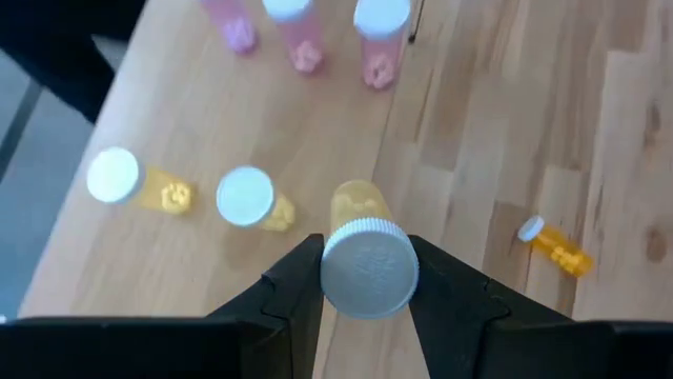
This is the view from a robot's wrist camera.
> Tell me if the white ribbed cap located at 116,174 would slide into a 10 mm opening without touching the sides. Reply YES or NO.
NO.
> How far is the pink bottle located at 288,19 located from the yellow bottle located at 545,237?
289 mm.
